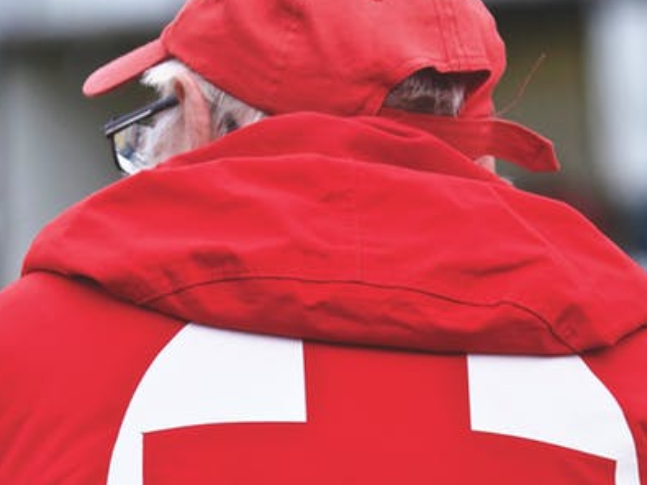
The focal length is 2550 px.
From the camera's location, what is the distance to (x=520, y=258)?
1.77 metres

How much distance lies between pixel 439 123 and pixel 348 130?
0.37 feet

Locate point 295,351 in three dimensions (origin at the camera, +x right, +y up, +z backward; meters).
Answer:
(-0.02, -0.07, -1.76)

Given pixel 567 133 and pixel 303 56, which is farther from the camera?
pixel 567 133

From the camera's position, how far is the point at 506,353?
179 centimetres

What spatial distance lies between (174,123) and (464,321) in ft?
1.06

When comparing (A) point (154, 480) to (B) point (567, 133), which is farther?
(B) point (567, 133)

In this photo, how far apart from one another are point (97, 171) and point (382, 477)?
8.84 meters

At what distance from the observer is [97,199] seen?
1813mm

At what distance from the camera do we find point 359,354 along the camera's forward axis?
5.78 ft

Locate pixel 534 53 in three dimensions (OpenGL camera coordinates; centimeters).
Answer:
(82, 74, -999)

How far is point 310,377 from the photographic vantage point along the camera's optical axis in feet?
5.77

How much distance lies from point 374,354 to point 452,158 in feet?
0.53

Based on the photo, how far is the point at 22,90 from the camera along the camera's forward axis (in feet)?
35.3

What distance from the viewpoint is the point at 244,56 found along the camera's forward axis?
1.88 meters

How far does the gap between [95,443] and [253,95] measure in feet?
0.95

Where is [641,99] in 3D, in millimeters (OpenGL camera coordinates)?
(1247, 565, -10158)

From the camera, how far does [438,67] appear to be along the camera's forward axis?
6.07 feet

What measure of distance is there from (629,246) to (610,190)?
0.47 meters

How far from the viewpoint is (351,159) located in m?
1.79
